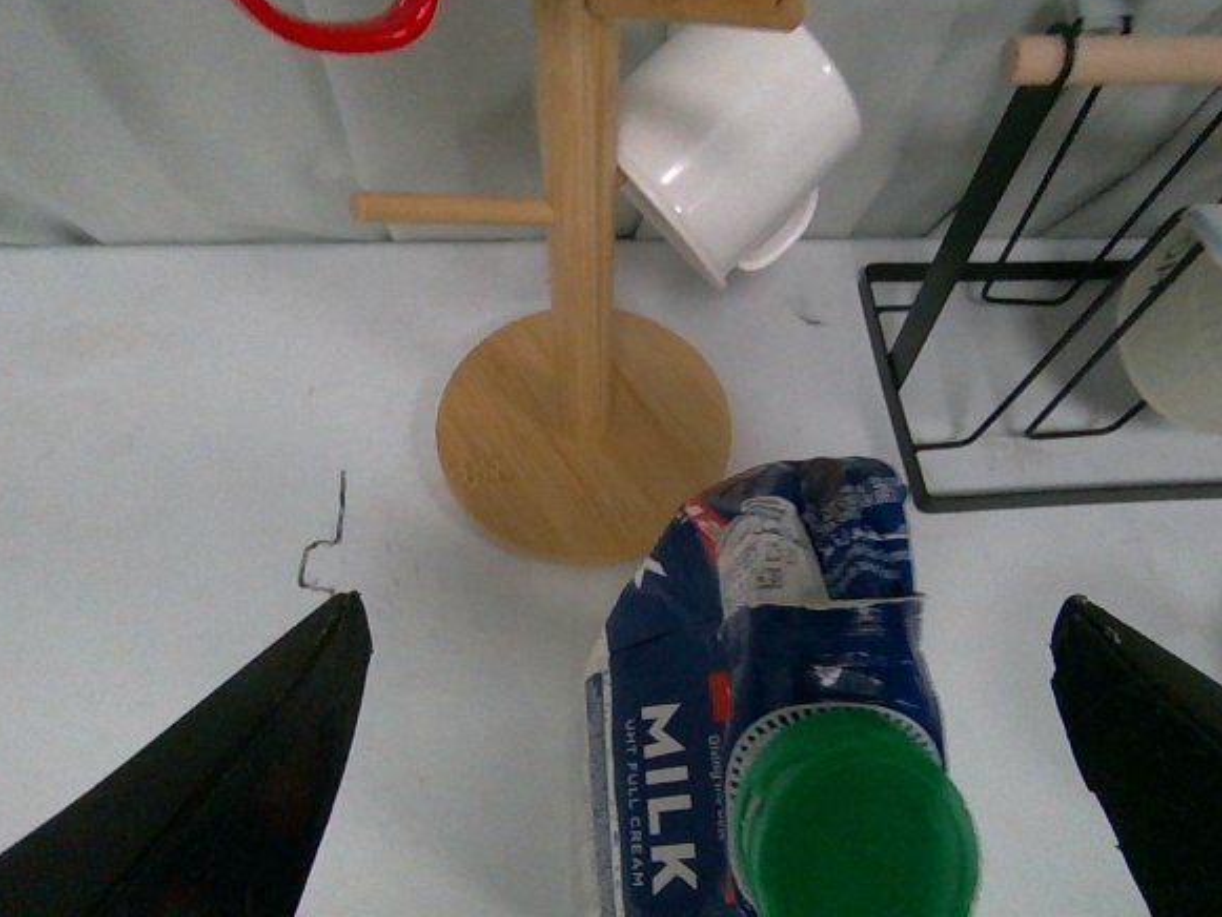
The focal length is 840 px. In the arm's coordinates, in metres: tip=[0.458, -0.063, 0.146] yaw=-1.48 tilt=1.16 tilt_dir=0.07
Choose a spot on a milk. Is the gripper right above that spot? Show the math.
Milk: at (789, 747)
Spot straight below the gripper: (632, 799)
Error right in the picture ≈ 0.014 m
Error up in the picture ≈ -0.013 m, ignoring height (the point only appears above the landing spot because of the viewpoint)
Picture right, in the arm's axes = (cos(yaw), sin(yaw)) = (cos(-1.48), sin(-1.48)) = (0.091, -0.996)
Picture up, in the arm's axes = (-sin(yaw), cos(yaw)) = (0.996, 0.091)
Move = error right × picture right + error up × picture up = 0.014 × (0.091, -0.996) + (-0.013) × (0.996, 0.091) = (-0.012, -0.015) m
Goal = tip + move = (0.458, -0.063) + (-0.012, -0.015) = (0.446, -0.078) m
Length of the move = √((-0.012)² + (-0.015)²) = 0.019 m
Lined up (within 0.02 m)? 0.019 < 0.02, so yes
